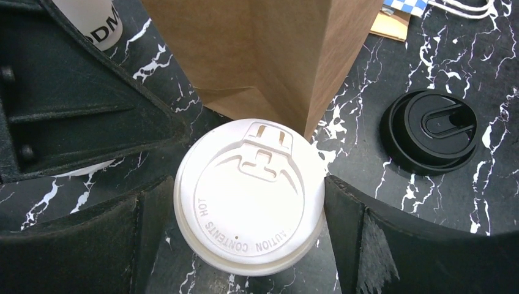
**Question:** More than 30 mm wide: is that true of the white sip lid at pixel (249, 180)? Return a boolean.
**Answer:** True

**Question:** Any idea how far the white sip lid at pixel (249, 180) is from the black lid at pixel (429, 120) in millimeters? Tell me briefly.
**Answer:** About 209 mm, straight-line.

**Question:** How far away from the viewer does the black lid at pixel (429, 120) sit in millimeters? Tell me briefly.
**Answer:** 254 mm.

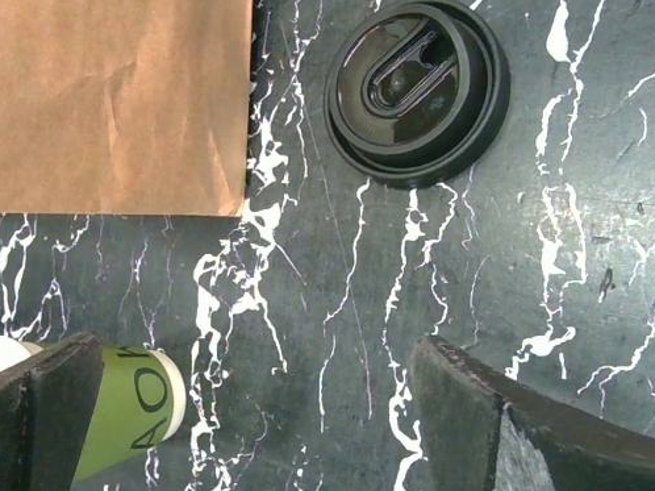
**Question:** More than 200 mm wide: is that true of the black lid? Return a boolean.
**Answer:** False

**Question:** Any idea how far the green-sided paper cup at pixel (140, 403) is from the black lid at pixel (418, 82) in millimeters? Tell me briefly.
**Answer:** About 225 mm, straight-line.

**Question:** How far away from the viewer does the green-sided paper cup at pixel (140, 403) sit in millimeters? Tell me briefly.
**Answer:** 324 mm.

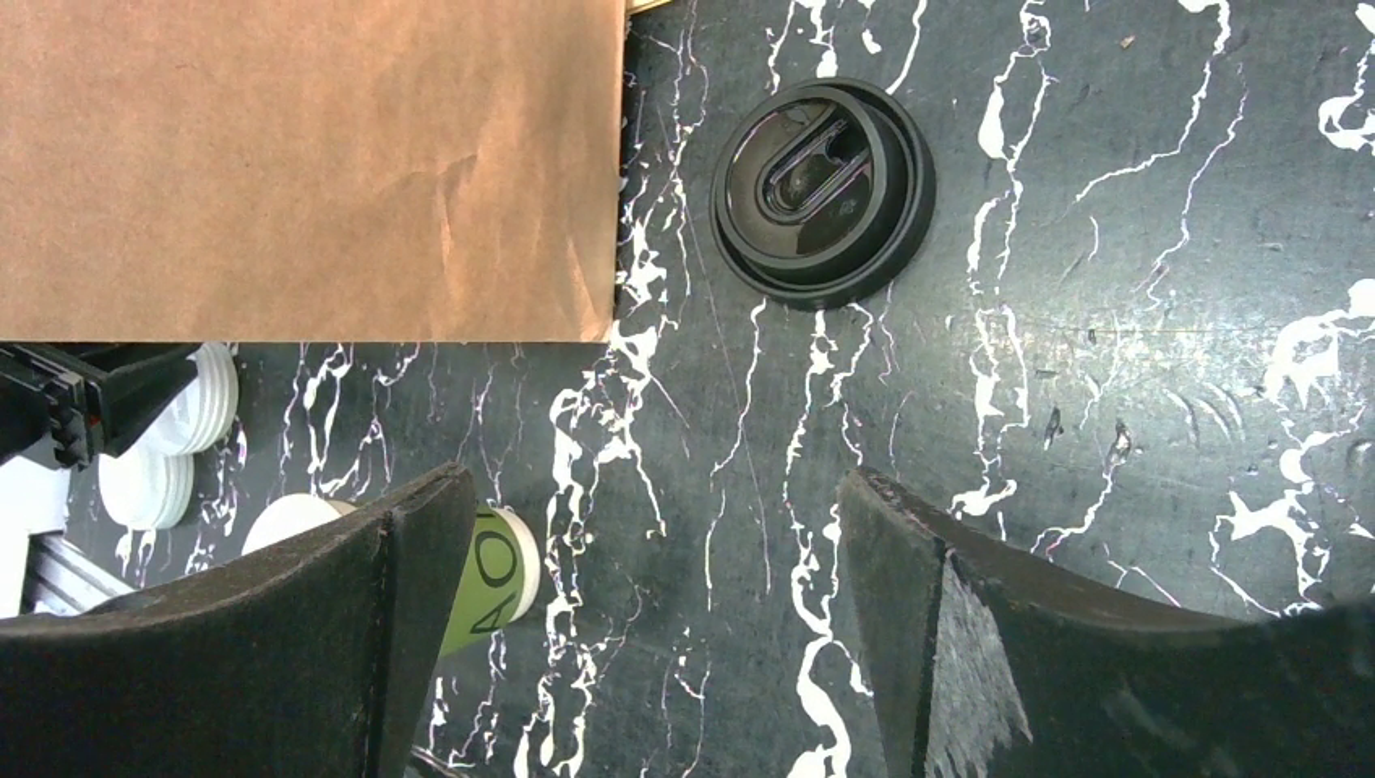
**Question:** Any idea how far the green cup at pixel (498, 584) is from the brown paper bag at pixel (302, 170) in millimeters? Tell me briefly.
**Answer:** About 202 mm, straight-line.

**Question:** How far away from the viewer does the green cup sit in millimeters? Tell me briefly.
**Answer:** 333 mm.

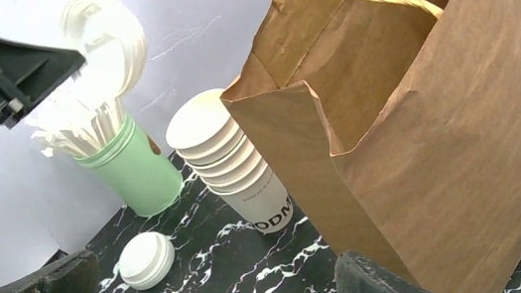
**Question:** Any idea how far the bag at pixel (412, 114) is from the white sip lid at pixel (146, 259) in millimeters? Tell me briefly.
**Answer:** About 498 mm, straight-line.

**Question:** How far away from the viewer does the white sip lid at pixel (146, 259) sit in millimeters? Tell me briefly.
**Answer:** 636 mm.

